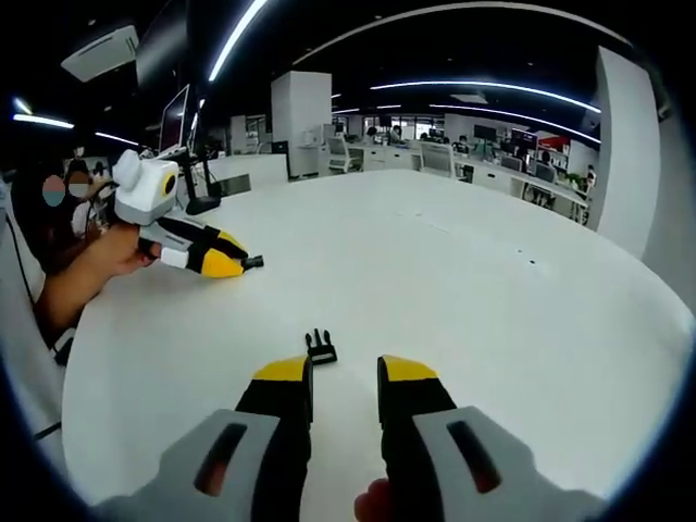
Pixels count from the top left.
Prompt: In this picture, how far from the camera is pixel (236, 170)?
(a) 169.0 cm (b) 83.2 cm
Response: a

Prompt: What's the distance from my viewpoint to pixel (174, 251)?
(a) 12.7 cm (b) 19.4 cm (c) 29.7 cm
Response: b

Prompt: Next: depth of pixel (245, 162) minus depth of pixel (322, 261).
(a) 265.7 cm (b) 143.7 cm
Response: b

